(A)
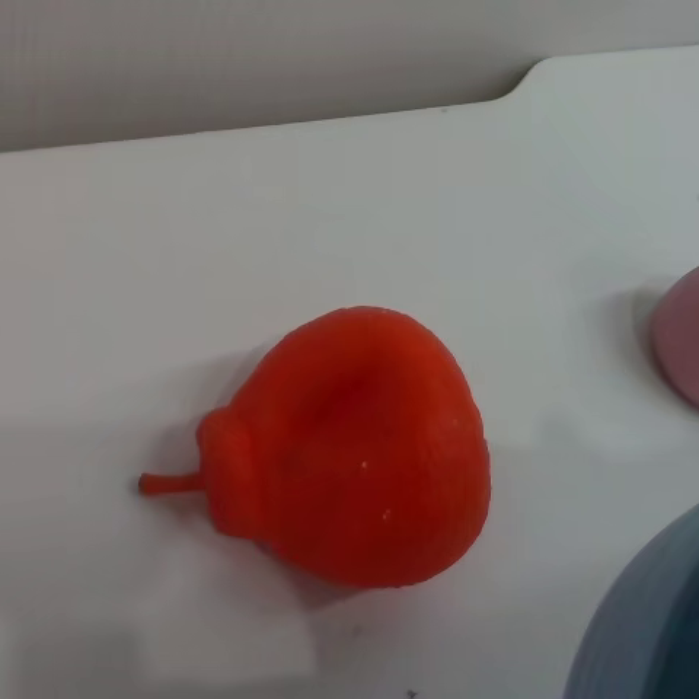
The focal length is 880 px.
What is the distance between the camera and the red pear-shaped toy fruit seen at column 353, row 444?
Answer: 23.9 cm
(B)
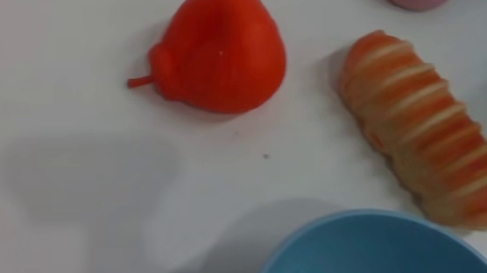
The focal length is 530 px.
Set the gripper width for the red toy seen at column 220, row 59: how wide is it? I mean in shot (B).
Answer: 8.0 cm
